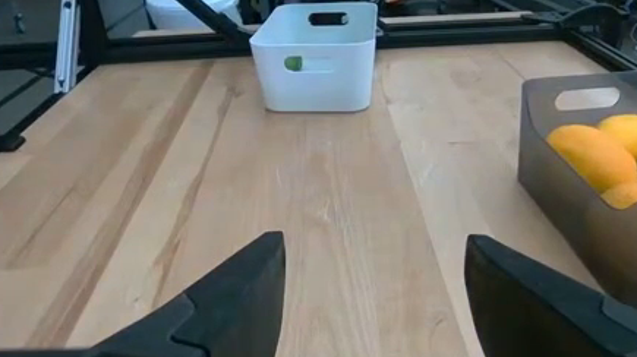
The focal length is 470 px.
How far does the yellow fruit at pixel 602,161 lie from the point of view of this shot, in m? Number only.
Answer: 0.334
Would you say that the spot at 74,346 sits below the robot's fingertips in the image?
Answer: yes
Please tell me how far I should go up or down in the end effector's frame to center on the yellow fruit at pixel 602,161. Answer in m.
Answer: down by 0.054
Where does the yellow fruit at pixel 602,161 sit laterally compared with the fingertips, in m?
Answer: right by 0.181
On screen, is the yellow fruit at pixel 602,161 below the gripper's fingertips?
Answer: no
